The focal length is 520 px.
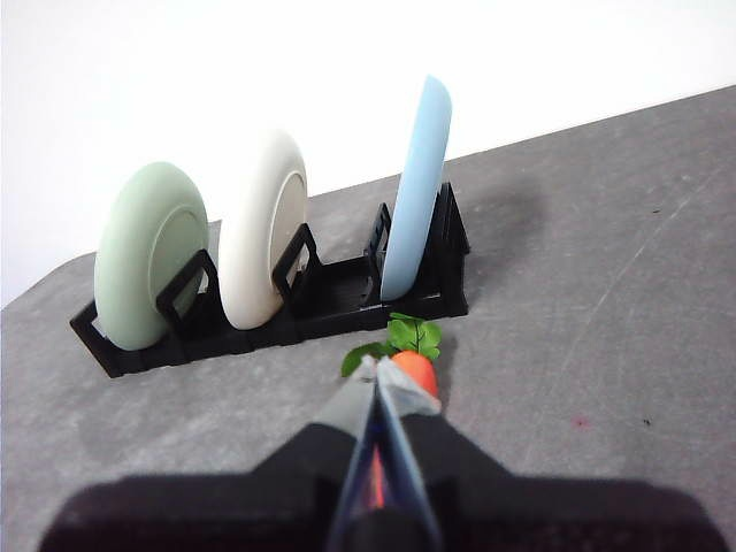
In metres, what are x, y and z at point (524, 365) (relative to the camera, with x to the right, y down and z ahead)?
(0.106, 0.065, 0.374)

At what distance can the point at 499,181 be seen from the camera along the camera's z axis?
0.652 metres

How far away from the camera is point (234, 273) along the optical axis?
1.397 ft

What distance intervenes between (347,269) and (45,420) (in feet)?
1.142

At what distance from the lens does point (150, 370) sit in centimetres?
55.1

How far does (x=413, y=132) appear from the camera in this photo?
37.6cm

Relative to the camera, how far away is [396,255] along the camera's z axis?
0.410m

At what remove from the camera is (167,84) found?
2.632ft

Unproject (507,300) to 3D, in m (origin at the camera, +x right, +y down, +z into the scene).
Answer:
(0.112, 0.023, 0.444)

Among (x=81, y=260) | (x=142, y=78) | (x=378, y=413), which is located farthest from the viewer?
(x=81, y=260)

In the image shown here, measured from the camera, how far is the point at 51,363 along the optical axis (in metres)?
0.647

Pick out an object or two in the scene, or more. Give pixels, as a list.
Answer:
- carrot (415,373)

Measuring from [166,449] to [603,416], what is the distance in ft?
1.108

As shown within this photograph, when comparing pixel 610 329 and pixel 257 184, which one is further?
pixel 257 184

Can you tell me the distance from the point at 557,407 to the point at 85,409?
457 millimetres

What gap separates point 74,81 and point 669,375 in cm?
90.6

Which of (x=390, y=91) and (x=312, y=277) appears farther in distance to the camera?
(x=390, y=91)

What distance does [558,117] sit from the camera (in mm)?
722
